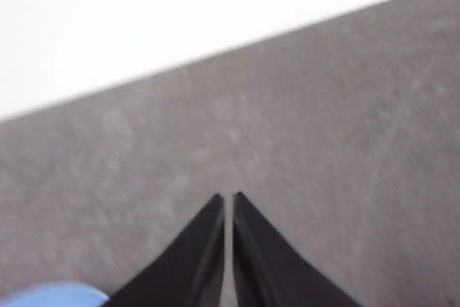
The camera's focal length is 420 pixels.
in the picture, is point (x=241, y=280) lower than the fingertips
Yes.
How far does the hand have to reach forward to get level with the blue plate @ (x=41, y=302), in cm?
15.3 cm.
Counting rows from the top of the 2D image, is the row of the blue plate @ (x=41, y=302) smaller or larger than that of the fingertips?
Larger.
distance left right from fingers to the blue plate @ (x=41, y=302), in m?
0.146 m left.
